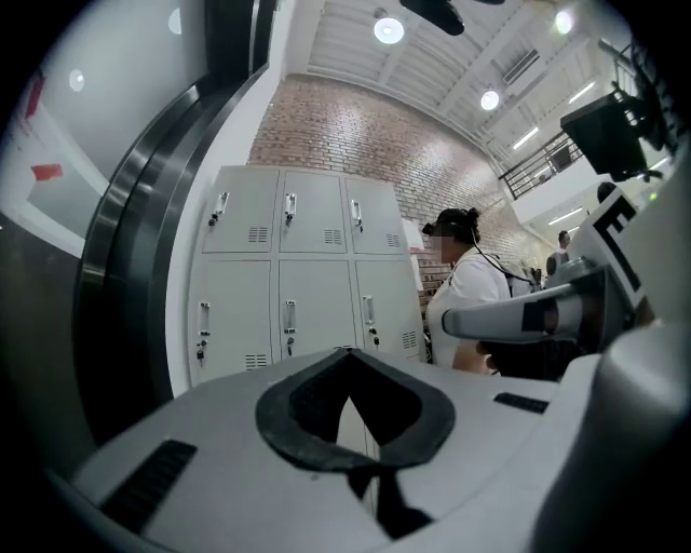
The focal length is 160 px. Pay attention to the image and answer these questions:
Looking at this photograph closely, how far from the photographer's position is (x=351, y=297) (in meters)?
0.602

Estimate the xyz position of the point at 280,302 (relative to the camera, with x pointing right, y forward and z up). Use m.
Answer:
(-0.221, 0.516, -0.095)

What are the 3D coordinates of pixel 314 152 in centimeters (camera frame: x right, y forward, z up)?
(-29.4, 128.4, 112.5)

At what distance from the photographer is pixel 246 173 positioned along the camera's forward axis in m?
0.594

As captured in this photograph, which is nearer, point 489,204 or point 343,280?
point 343,280

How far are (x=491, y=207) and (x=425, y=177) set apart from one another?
203.7 centimetres

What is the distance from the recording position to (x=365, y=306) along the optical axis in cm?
61.0

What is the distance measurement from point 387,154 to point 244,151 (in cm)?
152.6

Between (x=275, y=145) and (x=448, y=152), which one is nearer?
(x=275, y=145)

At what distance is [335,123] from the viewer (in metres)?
1.529

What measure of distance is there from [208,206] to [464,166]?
4.156 m

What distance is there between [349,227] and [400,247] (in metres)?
0.262

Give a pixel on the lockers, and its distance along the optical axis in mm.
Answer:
(290,270), 557 mm

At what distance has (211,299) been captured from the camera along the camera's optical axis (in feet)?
1.444

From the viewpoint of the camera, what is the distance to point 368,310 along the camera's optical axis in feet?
1.999

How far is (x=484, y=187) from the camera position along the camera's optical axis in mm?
2722

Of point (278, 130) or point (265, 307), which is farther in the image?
point (278, 130)

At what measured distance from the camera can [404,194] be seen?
1.537 meters
